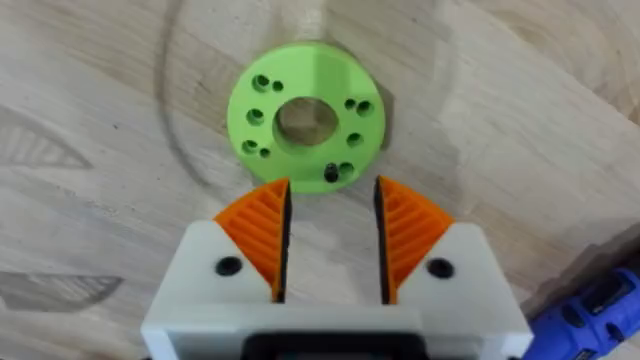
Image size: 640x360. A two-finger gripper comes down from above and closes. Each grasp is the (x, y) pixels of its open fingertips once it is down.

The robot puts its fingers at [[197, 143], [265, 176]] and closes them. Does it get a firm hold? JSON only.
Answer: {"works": false, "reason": "slips"}

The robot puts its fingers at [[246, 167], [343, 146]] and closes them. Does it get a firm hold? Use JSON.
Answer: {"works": false, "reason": "finger_hits_object"}

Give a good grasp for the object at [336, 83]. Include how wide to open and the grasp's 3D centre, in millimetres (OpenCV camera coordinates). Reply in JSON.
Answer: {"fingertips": [[311, 115], [399, 122]], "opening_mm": 54, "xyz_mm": [19, -34, 220]}

